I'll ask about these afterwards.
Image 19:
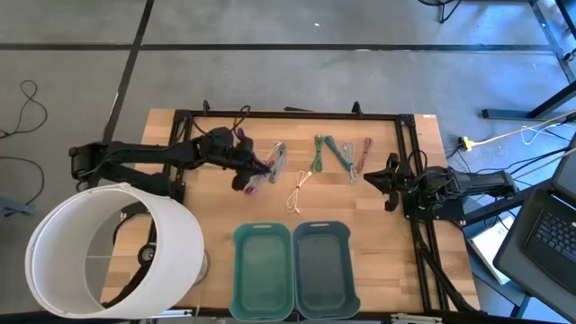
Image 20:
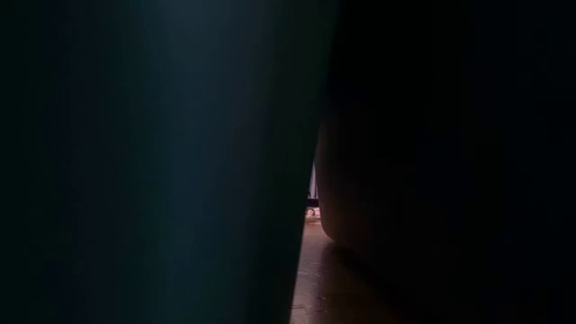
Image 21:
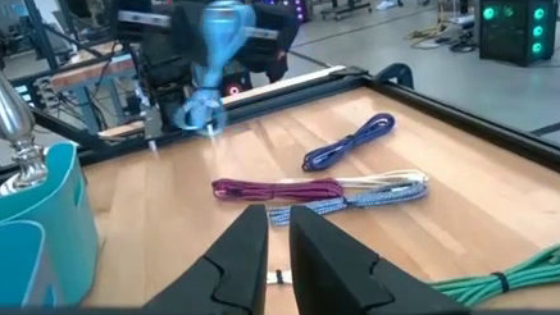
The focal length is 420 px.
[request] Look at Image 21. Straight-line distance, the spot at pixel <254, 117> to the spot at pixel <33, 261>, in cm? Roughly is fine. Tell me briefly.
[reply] My estimate is 52 centimetres.
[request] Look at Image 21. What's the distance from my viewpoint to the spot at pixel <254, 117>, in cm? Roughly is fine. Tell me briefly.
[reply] That's 78 centimetres.
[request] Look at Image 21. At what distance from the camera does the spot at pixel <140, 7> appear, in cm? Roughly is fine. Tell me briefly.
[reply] Looks like 40 centimetres.
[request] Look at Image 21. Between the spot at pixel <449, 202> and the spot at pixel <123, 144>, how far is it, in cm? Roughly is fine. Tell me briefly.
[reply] It's about 54 centimetres.
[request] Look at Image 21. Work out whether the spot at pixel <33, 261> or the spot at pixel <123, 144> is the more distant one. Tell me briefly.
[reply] The farther one is the spot at pixel <123, 144>.
